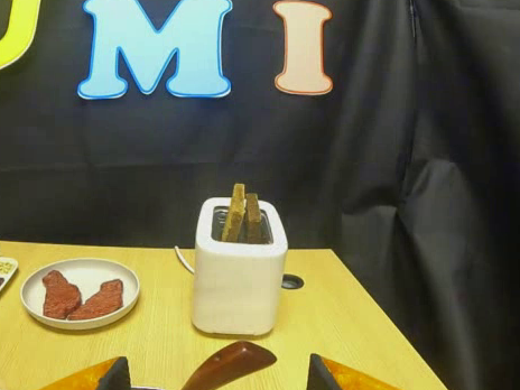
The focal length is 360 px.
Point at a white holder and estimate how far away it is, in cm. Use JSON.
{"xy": [235, 284], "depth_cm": 45.0}
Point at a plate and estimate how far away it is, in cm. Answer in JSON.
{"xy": [81, 293], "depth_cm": 55.7}
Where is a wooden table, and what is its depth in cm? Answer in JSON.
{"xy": [280, 339], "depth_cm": 48.1}
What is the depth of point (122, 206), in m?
0.875
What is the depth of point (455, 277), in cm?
70.8
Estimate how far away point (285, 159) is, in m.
0.919
